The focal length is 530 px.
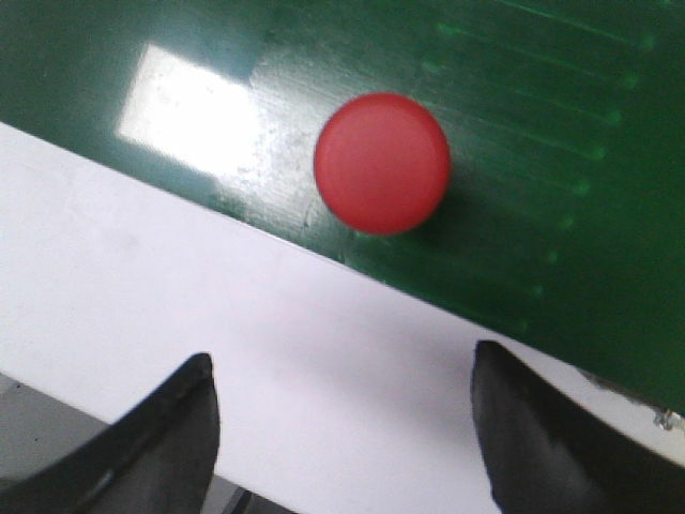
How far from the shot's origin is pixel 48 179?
0.31 metres

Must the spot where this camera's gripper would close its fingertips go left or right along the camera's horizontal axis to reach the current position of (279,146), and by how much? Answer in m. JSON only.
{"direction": "left", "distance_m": 0.028}

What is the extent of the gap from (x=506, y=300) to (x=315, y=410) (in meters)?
0.14

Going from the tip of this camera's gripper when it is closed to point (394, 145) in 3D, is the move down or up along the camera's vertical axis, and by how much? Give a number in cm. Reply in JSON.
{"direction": "up", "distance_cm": 5.0}

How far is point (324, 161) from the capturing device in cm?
9.9

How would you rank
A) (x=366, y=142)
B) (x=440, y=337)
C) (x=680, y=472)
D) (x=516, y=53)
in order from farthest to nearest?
(x=440, y=337) > (x=516, y=53) > (x=366, y=142) > (x=680, y=472)

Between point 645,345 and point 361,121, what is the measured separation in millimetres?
184

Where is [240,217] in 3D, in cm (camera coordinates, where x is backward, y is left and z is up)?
(-22.7, 4.3, 1.2)

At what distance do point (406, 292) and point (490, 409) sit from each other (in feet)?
0.41

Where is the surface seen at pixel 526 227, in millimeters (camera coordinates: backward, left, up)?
(-218, -77, 7)

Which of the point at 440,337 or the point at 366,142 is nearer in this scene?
the point at 366,142

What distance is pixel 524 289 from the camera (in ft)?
0.72

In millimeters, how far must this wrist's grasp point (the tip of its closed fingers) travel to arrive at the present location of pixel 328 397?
197

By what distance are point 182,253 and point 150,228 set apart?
0.02 meters

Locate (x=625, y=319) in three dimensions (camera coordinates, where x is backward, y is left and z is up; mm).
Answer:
(-219, -118, -31)

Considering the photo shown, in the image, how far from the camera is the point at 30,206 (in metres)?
0.31

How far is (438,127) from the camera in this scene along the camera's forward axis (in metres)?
0.10

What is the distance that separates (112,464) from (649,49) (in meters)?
0.23

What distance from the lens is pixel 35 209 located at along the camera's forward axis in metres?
0.31

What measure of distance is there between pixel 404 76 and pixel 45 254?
232mm

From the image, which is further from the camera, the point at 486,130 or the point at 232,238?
the point at 232,238

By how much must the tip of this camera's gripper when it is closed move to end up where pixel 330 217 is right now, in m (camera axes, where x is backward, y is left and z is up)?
(-0.108, 0.007, 0.043)

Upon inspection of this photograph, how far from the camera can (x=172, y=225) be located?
30.3 centimetres

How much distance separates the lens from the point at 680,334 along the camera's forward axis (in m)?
0.22

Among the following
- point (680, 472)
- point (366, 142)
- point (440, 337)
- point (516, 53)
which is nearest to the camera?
point (680, 472)

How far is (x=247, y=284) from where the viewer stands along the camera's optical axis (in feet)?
0.99

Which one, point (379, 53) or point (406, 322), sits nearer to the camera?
point (379, 53)
